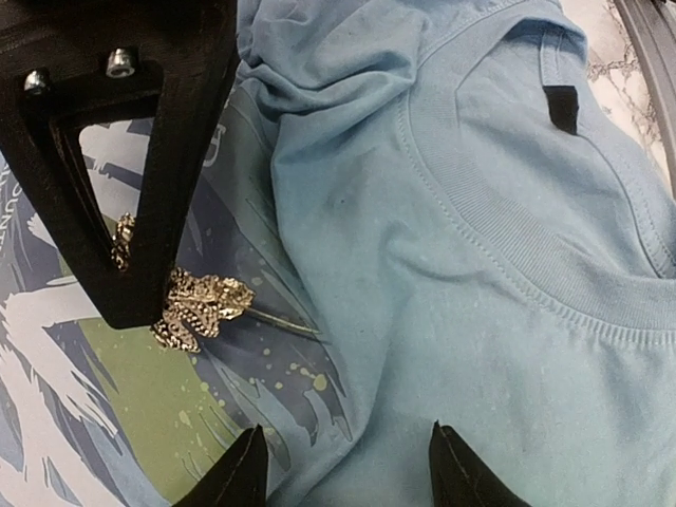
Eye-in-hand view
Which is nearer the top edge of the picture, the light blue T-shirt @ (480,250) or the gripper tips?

the light blue T-shirt @ (480,250)

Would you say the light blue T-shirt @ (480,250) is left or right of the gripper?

right

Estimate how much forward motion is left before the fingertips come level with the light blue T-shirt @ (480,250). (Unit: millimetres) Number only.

39

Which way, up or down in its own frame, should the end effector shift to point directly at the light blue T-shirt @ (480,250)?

up

